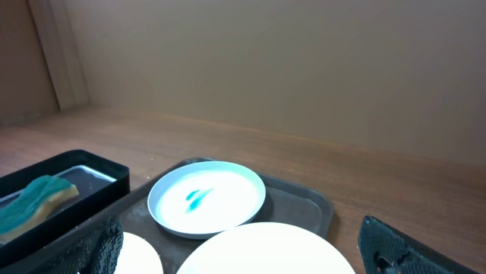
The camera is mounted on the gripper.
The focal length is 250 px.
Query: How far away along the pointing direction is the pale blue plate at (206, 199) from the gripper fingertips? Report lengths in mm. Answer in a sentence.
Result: The forward distance from the fingertips along the tool axis to the pale blue plate at (206, 199) is 255 mm.
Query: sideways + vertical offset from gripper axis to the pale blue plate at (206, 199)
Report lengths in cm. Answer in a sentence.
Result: The alignment correction needed for the pale blue plate at (206, 199) in gripper coordinates is 5.8 cm to the left and 19.3 cm down.
